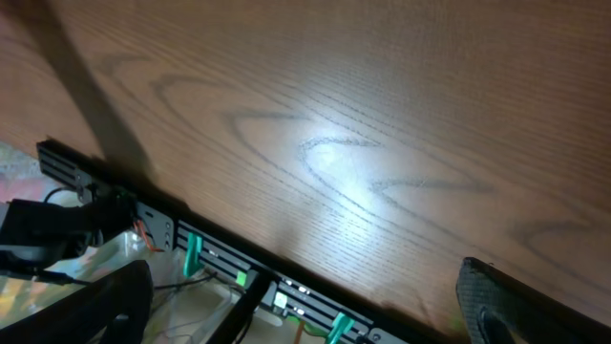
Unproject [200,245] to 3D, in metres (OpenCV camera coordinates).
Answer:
(-0.147, 0.108, 0.448)

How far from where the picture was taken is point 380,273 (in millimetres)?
374

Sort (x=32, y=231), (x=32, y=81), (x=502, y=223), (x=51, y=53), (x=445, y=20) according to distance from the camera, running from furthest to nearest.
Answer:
(x=32, y=81) > (x=51, y=53) > (x=32, y=231) > (x=502, y=223) > (x=445, y=20)

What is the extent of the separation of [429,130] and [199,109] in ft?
0.886

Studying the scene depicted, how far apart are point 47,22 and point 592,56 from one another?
2.059ft

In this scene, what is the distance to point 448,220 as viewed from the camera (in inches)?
12.55

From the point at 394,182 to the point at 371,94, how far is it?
0.094m

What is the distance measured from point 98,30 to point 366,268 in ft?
1.519

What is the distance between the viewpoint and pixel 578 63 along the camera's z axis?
236 mm

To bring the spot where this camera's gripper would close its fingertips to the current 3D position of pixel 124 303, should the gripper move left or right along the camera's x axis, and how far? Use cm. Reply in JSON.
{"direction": "left", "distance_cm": 4.7}

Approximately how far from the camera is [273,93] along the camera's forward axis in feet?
1.122

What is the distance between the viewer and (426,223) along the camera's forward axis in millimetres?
329

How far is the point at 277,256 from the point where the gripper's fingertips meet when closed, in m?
0.346

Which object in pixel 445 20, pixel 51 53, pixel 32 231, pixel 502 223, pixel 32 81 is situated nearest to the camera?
pixel 445 20

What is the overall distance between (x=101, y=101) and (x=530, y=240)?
563 mm

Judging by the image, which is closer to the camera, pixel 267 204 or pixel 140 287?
pixel 140 287

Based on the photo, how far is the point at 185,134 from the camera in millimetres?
412

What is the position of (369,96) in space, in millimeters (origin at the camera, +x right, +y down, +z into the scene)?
(66, -73, 304)

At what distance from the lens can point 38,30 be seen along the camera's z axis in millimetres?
448

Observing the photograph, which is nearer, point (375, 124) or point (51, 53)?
point (375, 124)

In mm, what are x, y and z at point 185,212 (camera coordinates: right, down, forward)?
(-176, 63, 465)

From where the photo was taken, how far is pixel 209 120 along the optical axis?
389 mm

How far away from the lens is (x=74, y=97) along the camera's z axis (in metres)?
0.472

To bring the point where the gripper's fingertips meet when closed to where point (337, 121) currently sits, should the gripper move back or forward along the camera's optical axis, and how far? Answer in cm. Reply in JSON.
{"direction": "forward", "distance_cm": 23.1}

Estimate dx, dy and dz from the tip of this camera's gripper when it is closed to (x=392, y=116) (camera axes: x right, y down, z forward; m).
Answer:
(0.088, -0.088, 0.208)

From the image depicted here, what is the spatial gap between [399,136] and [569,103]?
0.441ft

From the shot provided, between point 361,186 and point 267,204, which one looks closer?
point 361,186
